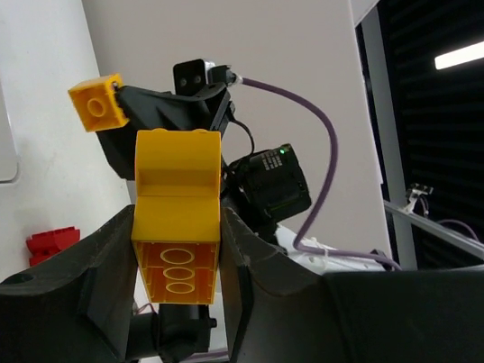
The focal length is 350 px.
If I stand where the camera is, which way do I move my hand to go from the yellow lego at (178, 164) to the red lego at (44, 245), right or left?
left
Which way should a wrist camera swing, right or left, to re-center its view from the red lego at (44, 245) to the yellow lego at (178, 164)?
right
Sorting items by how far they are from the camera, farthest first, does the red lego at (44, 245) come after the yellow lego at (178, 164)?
no
